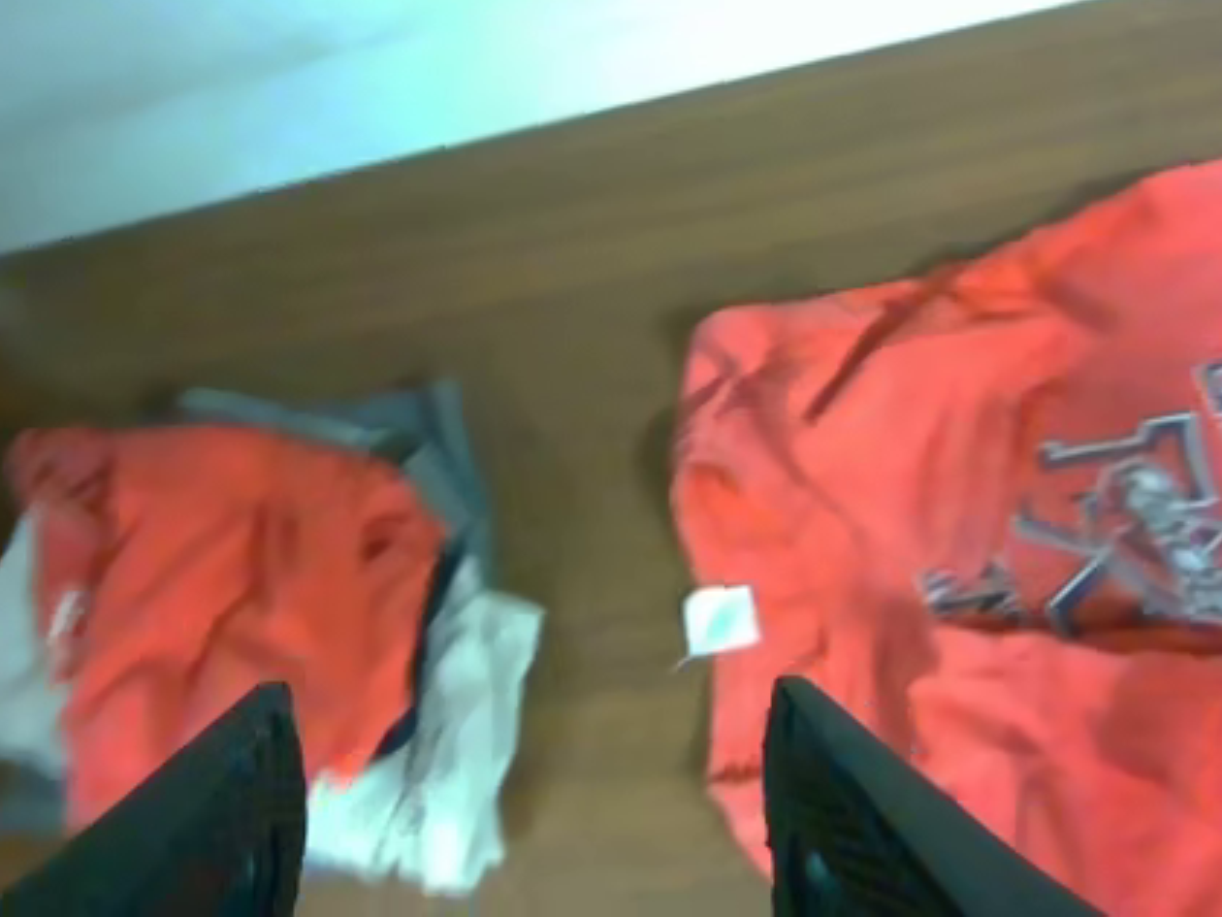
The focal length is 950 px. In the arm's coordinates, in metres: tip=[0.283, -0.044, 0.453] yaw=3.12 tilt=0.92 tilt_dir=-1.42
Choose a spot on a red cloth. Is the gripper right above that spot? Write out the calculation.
Red cloth: at (237, 551)
Going straight down, the gripper lands at: (726, 820)
Offset right in the image ≈ -0.239 m
Offset up in the image ≈ 0.127 m
Image right, in the arm's axes = (cos(yaw), sin(yaw)) = (cos(3.12), sin(3.12)) = (-1.000, 0.022)
Image up, in the arm's axes = (-sin(yaw), cos(yaw)) = (-0.022, -1.000)
Move = offset right × image right + offset up × image up = -0.239 × (-1.000, 0.022) + 0.127 × (-0.022, -1.000) = (0.236, -0.132) m
Target = tip + move = (0.283, -0.044) + (0.236, -0.132) = (0.519, -0.176) m
Length of the move = √(0.236² + (-0.132)²) = 0.270 m
Lined up (within 0.02 m)? 0.270 ≥ 0.02, so no
